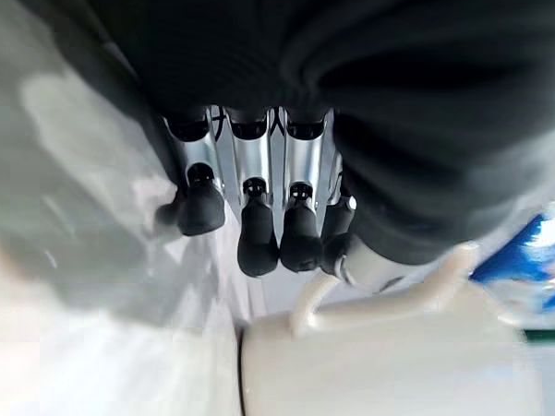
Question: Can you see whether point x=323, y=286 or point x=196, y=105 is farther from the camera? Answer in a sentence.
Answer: Point x=323, y=286 is the more distant one.

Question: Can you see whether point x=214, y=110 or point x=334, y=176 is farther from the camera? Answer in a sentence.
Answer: Point x=334, y=176 is the more distant one.

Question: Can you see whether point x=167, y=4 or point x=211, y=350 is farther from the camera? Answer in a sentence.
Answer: Point x=211, y=350 is the more distant one.

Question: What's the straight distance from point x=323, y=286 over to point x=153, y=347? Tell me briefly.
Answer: Around 8.8 cm, point to point.

